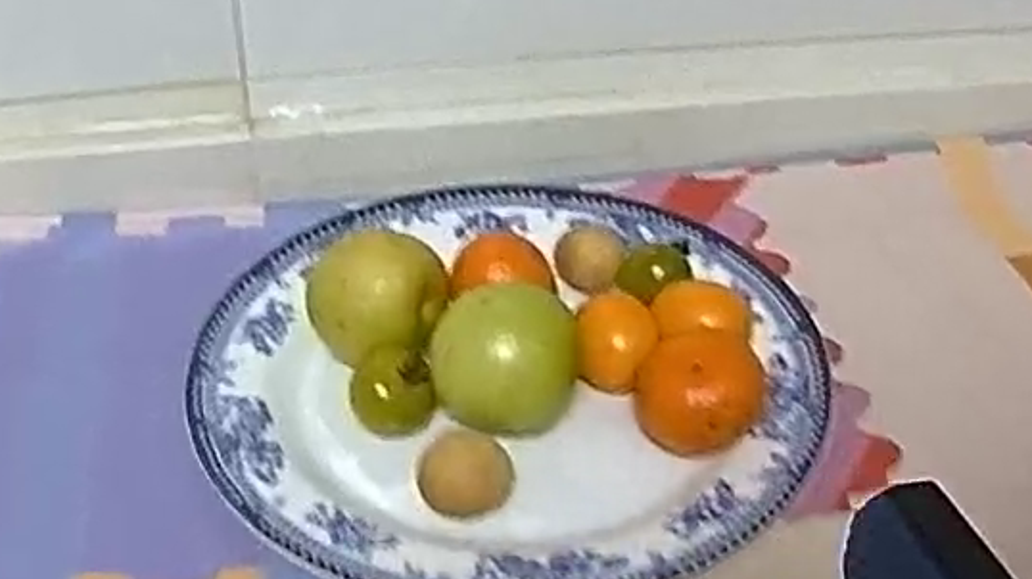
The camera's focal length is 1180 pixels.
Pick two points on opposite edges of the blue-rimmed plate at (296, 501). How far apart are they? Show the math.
True size ≈ 21.5 cm
Edges: (187, 400), (831, 400)
Size in pixels = 831 - 187 = 644 px
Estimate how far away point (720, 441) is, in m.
0.348
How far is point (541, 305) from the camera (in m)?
0.367
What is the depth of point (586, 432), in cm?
37.5
